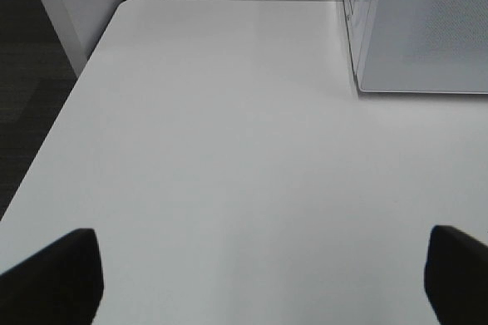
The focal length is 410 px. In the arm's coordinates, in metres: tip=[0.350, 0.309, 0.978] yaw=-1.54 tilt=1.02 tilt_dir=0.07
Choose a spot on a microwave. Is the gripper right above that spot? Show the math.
Microwave: at (449, 36)
Spot straight below the gripper: below the image
Error right in the image ≈ 0.192 m
Error up in the image ≈ 0.318 m
Image right, in the arm's axes = (cos(yaw), sin(yaw)) = (cos(-1.54), sin(-1.54)) = (0.031, -1.000)
Image up, in the arm's axes = (-sin(yaw), cos(yaw)) = (1.000, 0.031)
Move = error right * image right + error up * image up = 0.192 * (0.031, -1.000) + 0.318 * (1.000, 0.031) = (0.324, -0.182) m
Goal = tip + move = (0.350, 0.309) + (0.324, -0.182) = (0.674, 0.127) m
Distance to move = sqrt(0.324^2 + (-0.182)^2) = 0.372 m
Lined up (within 0.02 m)? 0.372 >= 0.02, so no
